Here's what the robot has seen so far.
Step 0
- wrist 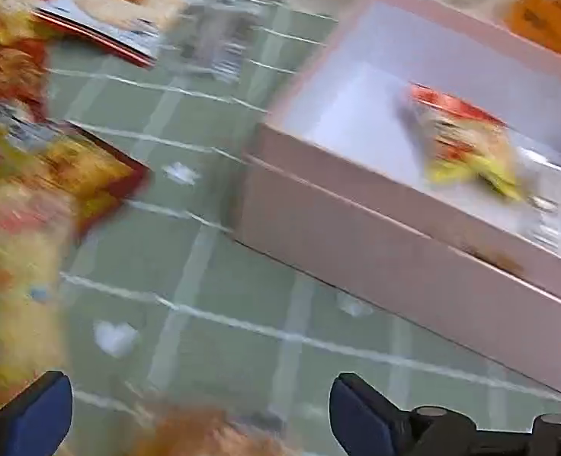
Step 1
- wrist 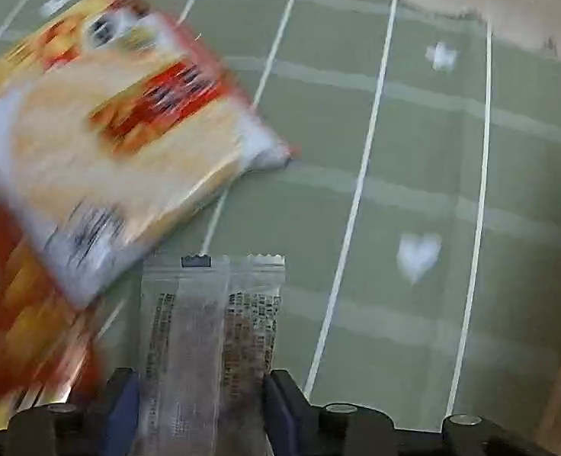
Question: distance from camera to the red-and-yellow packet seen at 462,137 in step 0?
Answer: 32.6 cm.

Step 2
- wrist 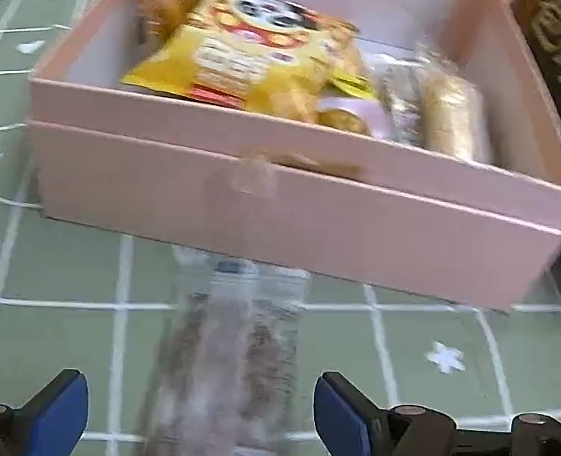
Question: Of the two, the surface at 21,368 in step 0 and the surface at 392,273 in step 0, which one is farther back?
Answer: The surface at 392,273 in step 0.

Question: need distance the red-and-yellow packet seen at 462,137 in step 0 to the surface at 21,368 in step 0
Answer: 26.9 cm.

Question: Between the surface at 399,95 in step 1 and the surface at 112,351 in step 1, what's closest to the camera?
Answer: The surface at 112,351 in step 1.

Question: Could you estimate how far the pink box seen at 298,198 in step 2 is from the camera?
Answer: 19.5 cm.

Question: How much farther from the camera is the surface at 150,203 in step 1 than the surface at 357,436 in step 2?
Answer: 8.1 cm.

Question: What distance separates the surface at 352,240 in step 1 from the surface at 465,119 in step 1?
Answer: 7.5 cm.

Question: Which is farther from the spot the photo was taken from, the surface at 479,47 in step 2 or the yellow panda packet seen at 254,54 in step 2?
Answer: The surface at 479,47 in step 2.

